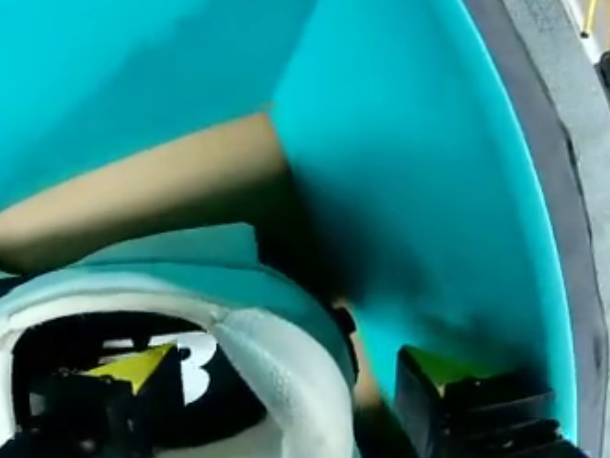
Question: How far from pixel (418,340) is pixel (122,104)?
(A) 5.2 inches (B) 10.4 inches
Answer: A

Question: Compute the depth of pixel (158,167) in camera coordinates.
(A) 6.8 inches (B) 3.2 inches
Answer: A

Question: Depth to pixel (350,228), please.
(A) 11.0 inches (B) 5.9 inches (C) 20.3 inches
Answer: B

